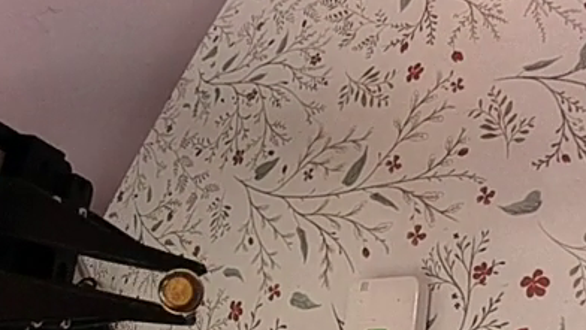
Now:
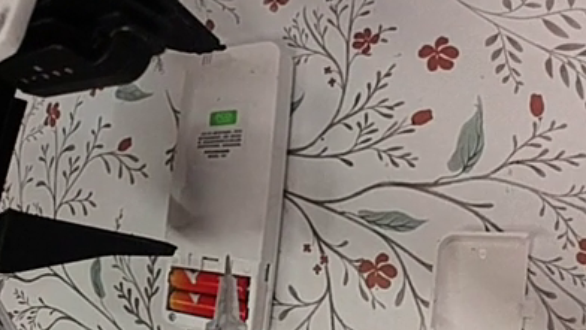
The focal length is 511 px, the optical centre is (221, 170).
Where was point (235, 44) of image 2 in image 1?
[385, 274]
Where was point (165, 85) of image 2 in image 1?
[331, 300]
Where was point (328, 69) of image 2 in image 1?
[454, 295]
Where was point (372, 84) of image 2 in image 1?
[486, 308]
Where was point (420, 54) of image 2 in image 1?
[522, 284]
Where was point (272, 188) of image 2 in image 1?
out of view
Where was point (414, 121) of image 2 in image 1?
out of view
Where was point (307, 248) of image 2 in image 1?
out of view
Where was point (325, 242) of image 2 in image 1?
out of view
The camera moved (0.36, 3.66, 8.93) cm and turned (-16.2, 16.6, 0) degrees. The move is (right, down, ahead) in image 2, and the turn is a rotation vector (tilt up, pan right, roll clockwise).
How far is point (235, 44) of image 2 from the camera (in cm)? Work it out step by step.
Match in image 1: (385, 274)
Lens distortion: too large to triangulate
Estimated depth ≈ 26.5 cm
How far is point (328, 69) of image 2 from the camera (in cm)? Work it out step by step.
Match in image 1: (454, 295)
Lens distortion: too large to triangulate
Estimated depth ≈ 23.1 cm
